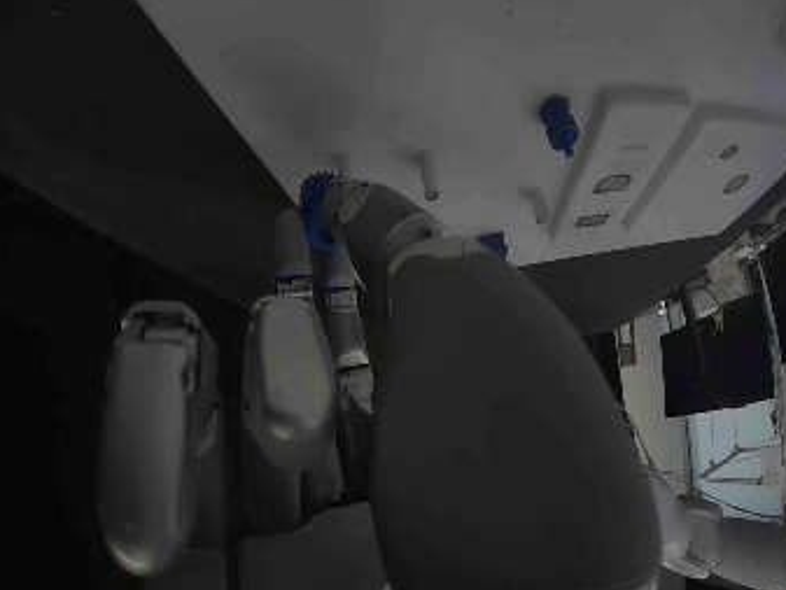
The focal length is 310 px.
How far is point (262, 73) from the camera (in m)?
0.094
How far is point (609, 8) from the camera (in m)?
0.075
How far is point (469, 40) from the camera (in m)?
0.093
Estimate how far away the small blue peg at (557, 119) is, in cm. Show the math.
Physical span ≈ 2.4 cm
Edges: (548, 96), (572, 157)
Apparent span = √((572 − 548)² + (157 − 96)²) = 66 px
Distance from the camera = focal length × physical span / apparent span = 310 × 2.4 / 66 = 11.3 cm
